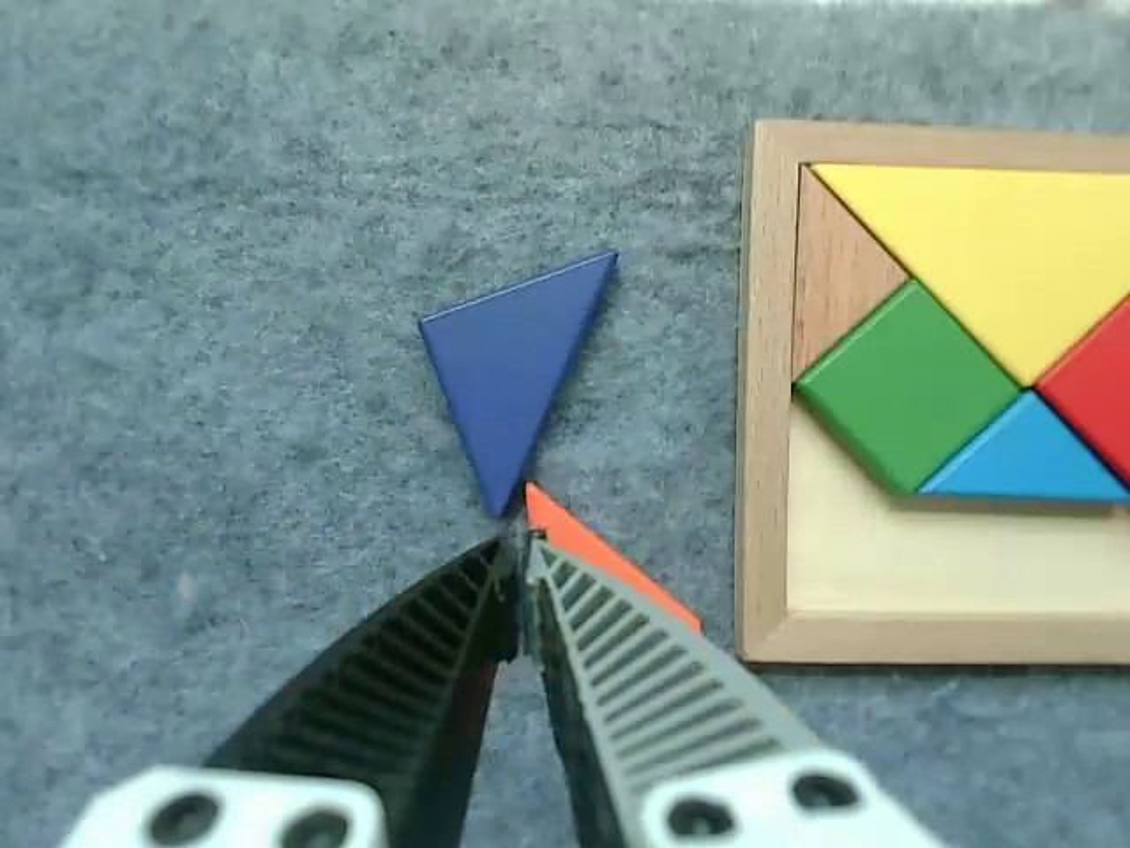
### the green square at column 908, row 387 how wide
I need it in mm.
36

